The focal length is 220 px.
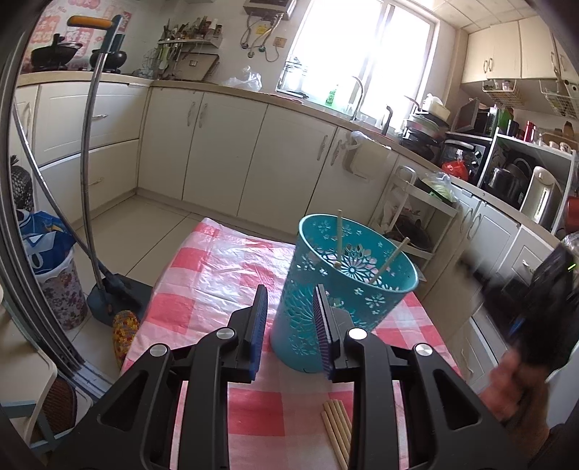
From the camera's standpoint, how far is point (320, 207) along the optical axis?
1232 mm

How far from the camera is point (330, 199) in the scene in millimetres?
1204

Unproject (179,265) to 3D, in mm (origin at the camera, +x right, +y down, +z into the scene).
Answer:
(-169, 47, 317)

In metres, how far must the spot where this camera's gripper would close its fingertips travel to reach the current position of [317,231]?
0.131

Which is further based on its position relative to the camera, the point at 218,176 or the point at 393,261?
the point at 218,176

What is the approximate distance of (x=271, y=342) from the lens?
255 millimetres

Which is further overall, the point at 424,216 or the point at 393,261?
the point at 424,216

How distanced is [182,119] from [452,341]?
5.870 ft

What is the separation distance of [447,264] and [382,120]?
3.795 feet

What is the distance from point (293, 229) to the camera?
4.301 feet

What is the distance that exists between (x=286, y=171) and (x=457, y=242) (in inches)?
38.95

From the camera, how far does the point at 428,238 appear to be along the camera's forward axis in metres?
1.094

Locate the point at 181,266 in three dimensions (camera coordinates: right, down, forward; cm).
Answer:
(-16.5, 4.8, 31.6)

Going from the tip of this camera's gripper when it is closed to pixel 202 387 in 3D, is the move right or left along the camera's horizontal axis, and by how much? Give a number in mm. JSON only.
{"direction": "left", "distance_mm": 25}

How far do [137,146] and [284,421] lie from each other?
4.923 ft

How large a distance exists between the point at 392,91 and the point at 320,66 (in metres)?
0.612

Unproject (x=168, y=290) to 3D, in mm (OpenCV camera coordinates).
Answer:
(-164, 75, 268)

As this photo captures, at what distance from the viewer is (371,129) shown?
1435 millimetres

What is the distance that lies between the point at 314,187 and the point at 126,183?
3.823 feet

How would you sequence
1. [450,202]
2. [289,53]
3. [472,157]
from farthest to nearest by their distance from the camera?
[289,53]
[472,157]
[450,202]

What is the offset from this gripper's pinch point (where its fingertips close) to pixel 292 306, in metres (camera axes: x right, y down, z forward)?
(0.004, 0.033, 0.075)

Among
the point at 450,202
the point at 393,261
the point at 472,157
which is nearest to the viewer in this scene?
the point at 393,261

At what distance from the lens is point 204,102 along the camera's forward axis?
3.238 ft

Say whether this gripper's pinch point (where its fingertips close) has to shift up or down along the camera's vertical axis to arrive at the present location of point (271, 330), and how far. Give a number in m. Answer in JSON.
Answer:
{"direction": "down", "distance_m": 0.084}

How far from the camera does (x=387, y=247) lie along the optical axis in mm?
252

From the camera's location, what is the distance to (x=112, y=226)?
932mm

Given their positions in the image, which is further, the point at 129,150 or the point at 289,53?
the point at 289,53
